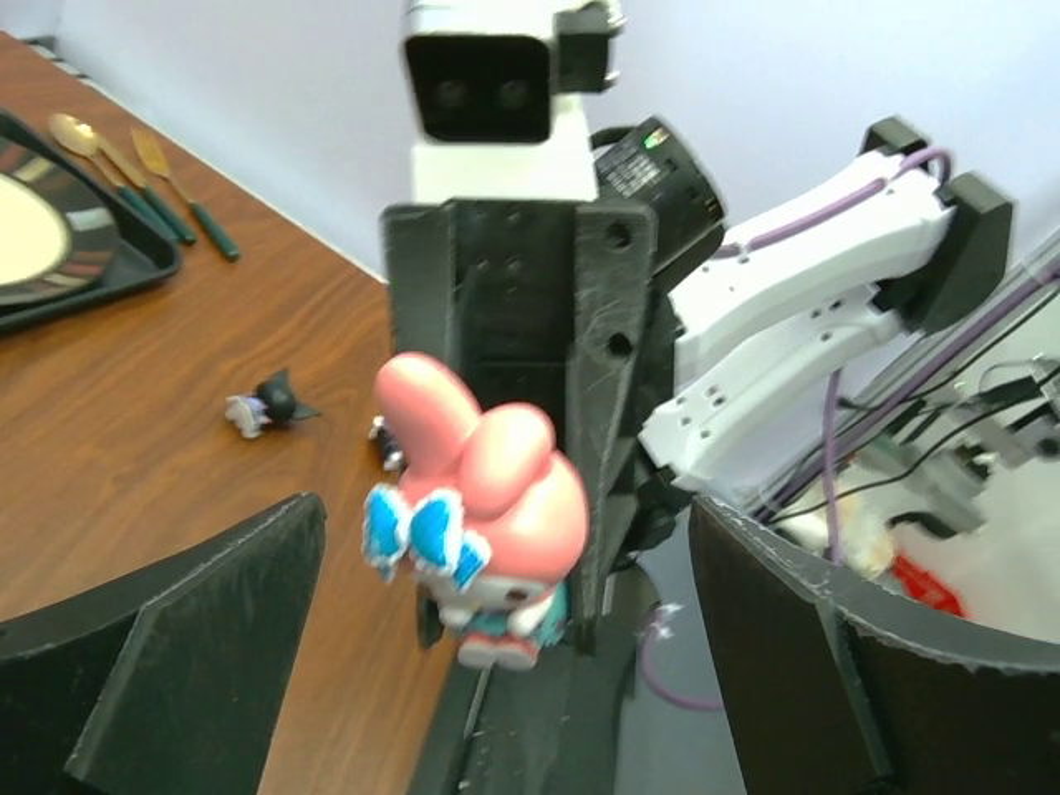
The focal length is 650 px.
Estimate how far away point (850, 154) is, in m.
0.65
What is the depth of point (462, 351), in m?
0.20
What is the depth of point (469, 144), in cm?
20.0
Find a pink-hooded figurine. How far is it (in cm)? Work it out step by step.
Pixel: (484, 517)
Endpoints: (367, 504), (586, 521)
Span in the image = √((586 − 367)² + (521 − 504)²) = 220 px
Real span ≈ 4.6 cm
Distance from the camera = focal length × real span / span in the image = 650 × 4.6 / 220 = 13.6 cm
